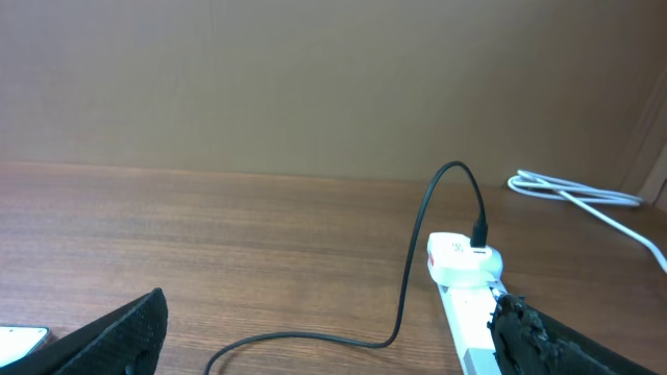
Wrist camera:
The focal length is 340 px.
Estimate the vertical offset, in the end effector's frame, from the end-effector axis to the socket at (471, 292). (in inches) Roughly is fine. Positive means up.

-6

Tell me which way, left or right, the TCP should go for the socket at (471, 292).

right

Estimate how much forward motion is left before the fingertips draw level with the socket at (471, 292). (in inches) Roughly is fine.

8

